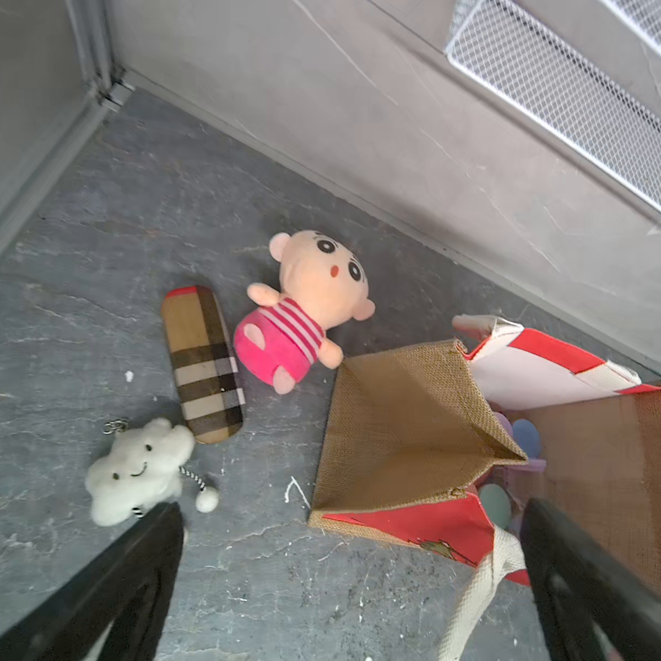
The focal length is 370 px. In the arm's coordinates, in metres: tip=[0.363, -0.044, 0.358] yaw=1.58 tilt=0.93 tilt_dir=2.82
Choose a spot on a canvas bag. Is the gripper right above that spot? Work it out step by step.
Canvas bag: at (415, 434)
Going straight down, the gripper lands at: (220, 492)
Offset right in the picture ≈ 0.164 m
Offset up in the picture ≈ 0.050 m
Picture right, in the arm's axes = (cos(yaw), sin(yaw)) = (cos(1.58), sin(1.58)) = (-0.009, 1.000)
Picture up, in the arm's axes = (-sin(yaw), cos(yaw)) = (-1.000, -0.009)
Move = offset right × picture right + offset up × picture up = 0.164 × (-0.009, 1.000) + 0.050 × (-1.000, -0.009) = (-0.051, 0.164) m
Goal = tip + move = (0.363, -0.044) + (-0.051, 0.164) = (0.312, 0.120) m
Distance to move = √((-0.051)² + 0.164²) = 0.172 m
Lined up (within 0.02 m)? 0.172 ≥ 0.02, so no
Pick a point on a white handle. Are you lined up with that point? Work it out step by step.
White handle: at (503, 561)
Going straight down, the gripper lands at: (220, 492)
Offset right in the picture ≈ 0.149 m
Offset up in the picture ≈ -0.032 m
Picture right, in the arm's axes = (cos(yaw), sin(yaw)) = (cos(1.58), sin(1.58)) = (-0.009, 1.000)
Picture up, in the arm's axes = (-sin(yaw), cos(yaw)) = (-1.000, -0.009)
Move = offset right × picture right + offset up × picture up = 0.149 × (-0.009, 1.000) + (-0.032) × (-1.000, -0.009) = (0.031, 0.149) m
Goal = tip + move = (0.363, -0.044) + (0.031, 0.149) = (0.394, 0.105) m
Distance to move = √(0.031² + 0.149²) = 0.152 m
Lined up (within 0.02 m)? 0.152 ≥ 0.02, so no
